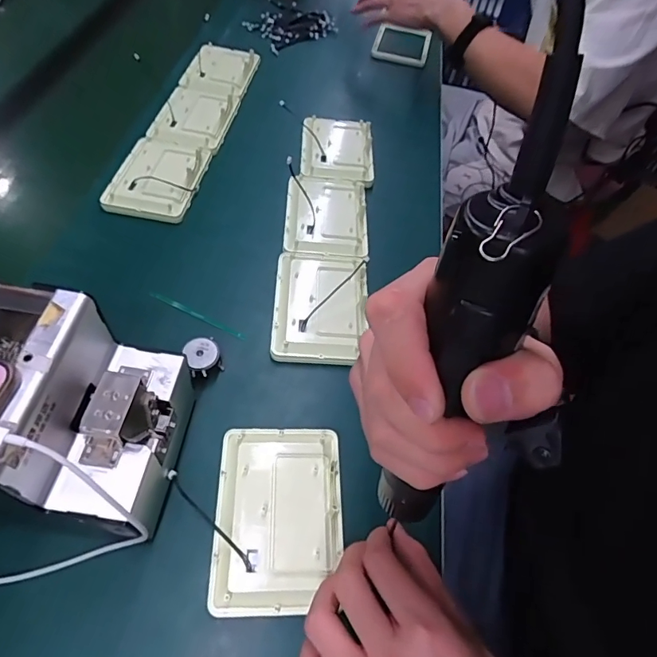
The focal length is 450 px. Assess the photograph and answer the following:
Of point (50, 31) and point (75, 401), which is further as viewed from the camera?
point (50, 31)

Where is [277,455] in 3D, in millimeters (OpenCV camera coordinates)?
(-43, 105, 384)

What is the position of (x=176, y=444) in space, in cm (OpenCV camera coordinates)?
(-12.5, 9.5, 37.6)

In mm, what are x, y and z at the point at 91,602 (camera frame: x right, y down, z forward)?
(-169, 194, 331)

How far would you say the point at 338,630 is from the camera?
0.900 ft

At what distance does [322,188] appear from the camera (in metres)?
0.569

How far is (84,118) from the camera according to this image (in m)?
1.208

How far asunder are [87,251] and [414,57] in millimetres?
656

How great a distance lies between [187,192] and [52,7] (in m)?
0.909

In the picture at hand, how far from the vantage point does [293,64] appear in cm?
77.6

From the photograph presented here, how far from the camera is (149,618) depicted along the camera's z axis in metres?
0.331

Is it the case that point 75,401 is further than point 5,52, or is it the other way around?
point 5,52

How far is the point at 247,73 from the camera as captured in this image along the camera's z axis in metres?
0.701

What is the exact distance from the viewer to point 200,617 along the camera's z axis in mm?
332

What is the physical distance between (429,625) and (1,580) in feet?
0.974

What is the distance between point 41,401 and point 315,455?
0.209 metres

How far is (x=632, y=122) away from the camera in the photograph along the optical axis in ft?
2.517

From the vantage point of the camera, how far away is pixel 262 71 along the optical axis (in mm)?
738

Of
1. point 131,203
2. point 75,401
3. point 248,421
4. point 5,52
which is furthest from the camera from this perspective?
point 5,52

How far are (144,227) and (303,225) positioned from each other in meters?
0.189

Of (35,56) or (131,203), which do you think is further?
(35,56)

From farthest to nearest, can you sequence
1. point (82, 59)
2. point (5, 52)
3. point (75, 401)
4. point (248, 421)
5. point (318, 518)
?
point (82, 59)
point (5, 52)
point (248, 421)
point (318, 518)
point (75, 401)

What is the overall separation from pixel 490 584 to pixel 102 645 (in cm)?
31.2
